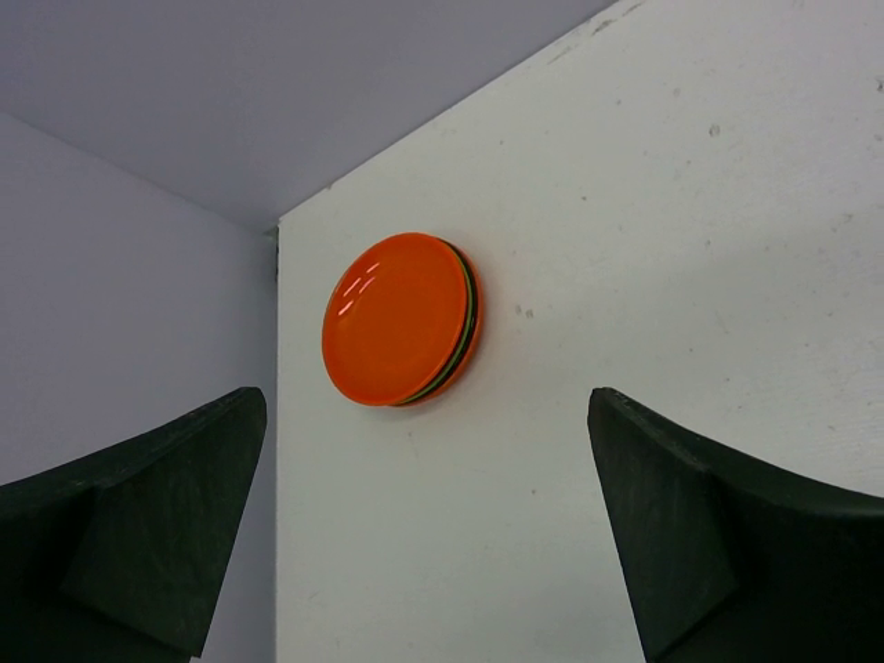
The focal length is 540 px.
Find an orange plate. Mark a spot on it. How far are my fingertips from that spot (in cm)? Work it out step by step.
Where the fingertips would meet: at (424, 398), depth ≈ 14.9 cm
Orange plate: at (397, 307), depth ≈ 47.1 cm
Ahead = object depth − fingertip depth = 47.1 − 14.9 = 32.2 cm
Right of the fingertips ≈ -3.7 cm
Down from the fingertips ≈ -4.4 cm
Straight-line distance = √(ahead² + right² + down²) = √(32.2² + (-3.7)² + (-4.4)²) = 32.7 cm
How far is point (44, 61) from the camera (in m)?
0.445
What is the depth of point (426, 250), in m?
0.455
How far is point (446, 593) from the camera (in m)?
0.401
